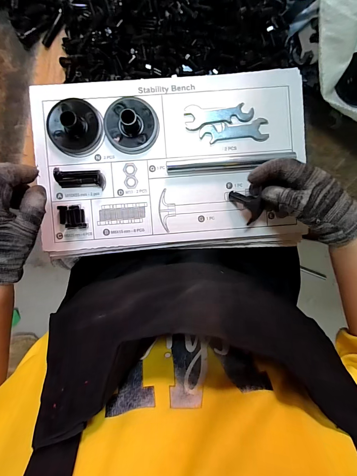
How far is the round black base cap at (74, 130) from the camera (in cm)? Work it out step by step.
Edges: (74, 98), (74, 155)
True size across the line of sight ~ 7.5 cm
Apparent size = 155 - 98 = 57 px
Focal length ~ 250 px
Depth = focal length * true size / apparent size = 250 * 7.5 / 57 = 32.9 cm
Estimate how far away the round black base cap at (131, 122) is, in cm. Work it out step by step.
Edges: (131, 97), (131, 154)
True size across the line of sight ~ 7.5 cm
Apparent size = 154 - 97 = 57 px
Depth = focal length * true size / apparent size = 250 * 7.5 / 57 = 32.9 cm
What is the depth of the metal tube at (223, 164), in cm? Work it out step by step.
Edges: (166, 169), (295, 157)
True size across the line of sight ~ 18.0 cm
Apparent size = sqrt((295 - 166)**2 + (169 - 157)**2) = 130 px
Depth = focal length * true size / apparent size = 250 * 18.0 / 130 = 34.6 cm
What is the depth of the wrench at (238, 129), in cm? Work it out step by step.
Edges: (199, 138), (269, 134)
True size across the line of sight ~ 9.6 cm
Apparent size = sqrt((269 - 199)**2 + (138 - 134)**2) = 70 px
Depth = focal length * true size / apparent size = 250 * 9.6 / 70 = 34.3 cm
